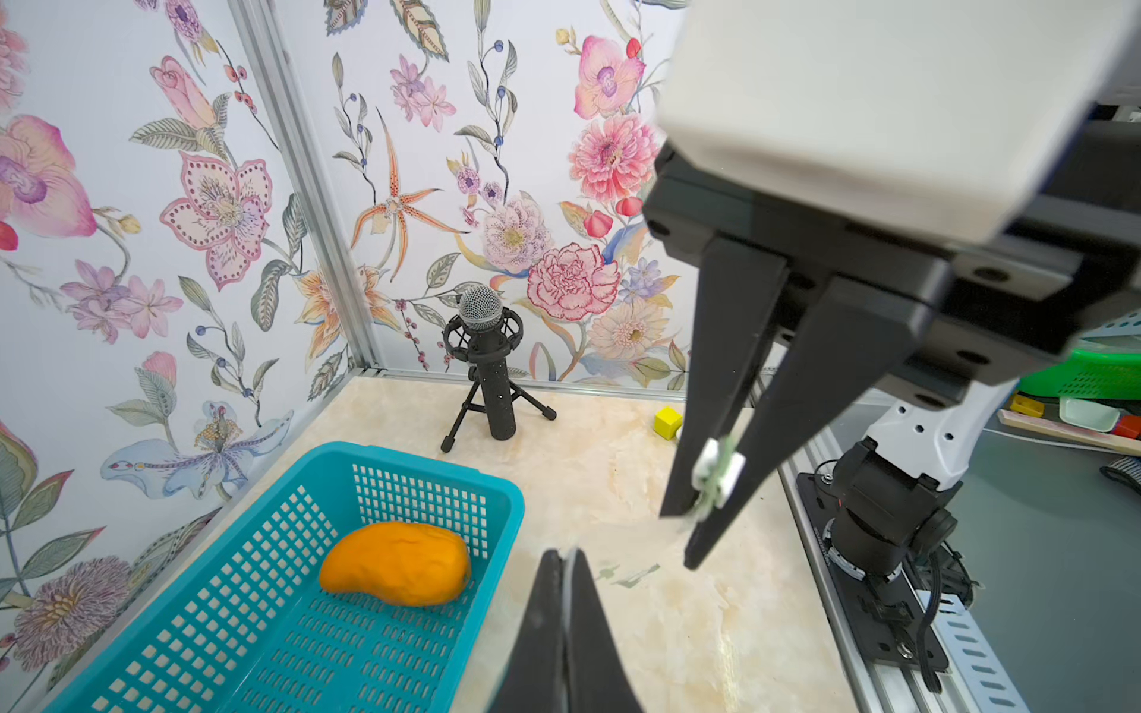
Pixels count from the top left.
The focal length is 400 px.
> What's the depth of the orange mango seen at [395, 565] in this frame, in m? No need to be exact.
0.38 meters
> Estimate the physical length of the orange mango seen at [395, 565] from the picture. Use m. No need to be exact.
0.15 meters
